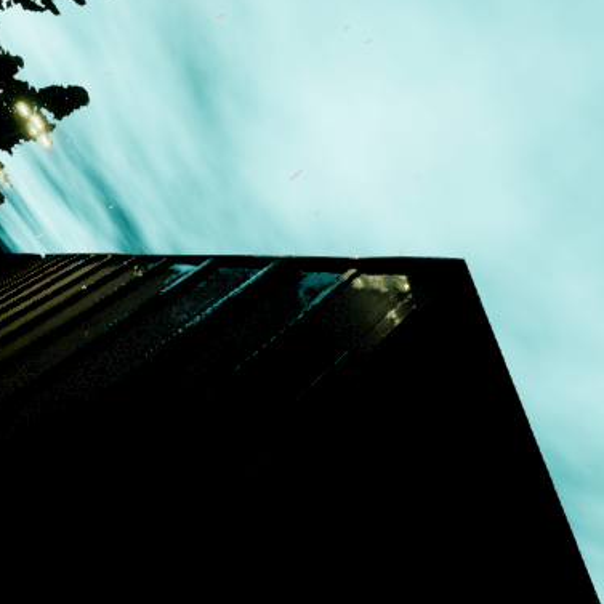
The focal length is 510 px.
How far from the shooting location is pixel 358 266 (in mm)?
2903

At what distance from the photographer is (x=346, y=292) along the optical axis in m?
2.79

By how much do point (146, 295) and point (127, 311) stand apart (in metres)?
0.26

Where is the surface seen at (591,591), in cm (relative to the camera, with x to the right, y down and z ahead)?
(183, 182, 315)

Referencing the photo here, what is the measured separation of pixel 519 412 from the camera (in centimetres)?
259

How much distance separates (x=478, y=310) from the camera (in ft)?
7.72

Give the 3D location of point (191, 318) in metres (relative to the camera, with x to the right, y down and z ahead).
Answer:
(-0.75, 0.10, 3.67)

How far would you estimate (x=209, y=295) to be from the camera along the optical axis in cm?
394

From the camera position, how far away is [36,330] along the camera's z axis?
5.73 m

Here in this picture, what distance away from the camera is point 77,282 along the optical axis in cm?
719

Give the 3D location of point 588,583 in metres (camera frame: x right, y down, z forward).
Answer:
(1.79, 1.75, 3.12)

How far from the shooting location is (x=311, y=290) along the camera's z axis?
305cm

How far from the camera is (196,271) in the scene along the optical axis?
4419 millimetres
